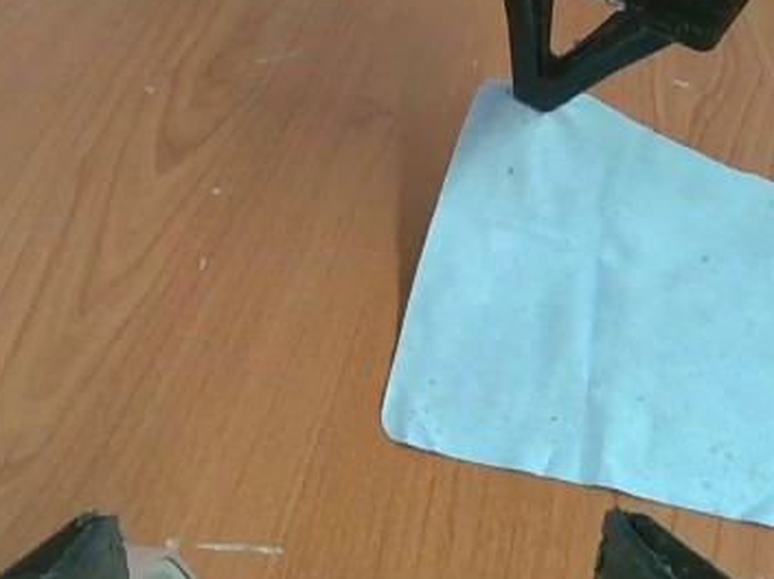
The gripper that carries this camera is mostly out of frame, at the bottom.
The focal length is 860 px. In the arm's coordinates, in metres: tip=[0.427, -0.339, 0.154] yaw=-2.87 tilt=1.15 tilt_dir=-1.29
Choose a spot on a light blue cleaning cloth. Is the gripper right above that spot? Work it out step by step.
Light blue cleaning cloth: pixel (610, 312)
Where the gripper would land: below the image
Error right in the image: about 0.084 m
Error up in the image: about 0.142 m
Image right, in the arm's axes = (cos(yaw), sin(yaw)) = (cos(-2.87), sin(-2.87)) = (-0.963, -0.268)
Image up, in the arm's axes = (-sin(yaw), cos(yaw)) = (0.268, -0.963)
Move = error right * image right + error up * image up = 0.084 * (-0.963, -0.268) + 0.142 * (0.268, -0.963) = (-0.043, -0.159) m
Target = tip + move = (0.427, -0.339) + (-0.043, -0.159) = (0.384, -0.498) m
Length of the move = sqrt((-0.043)^2 + (-0.159)^2) = 0.165 m
Lined up (within 0.02 m)? 0.165 >= 0.02, so no
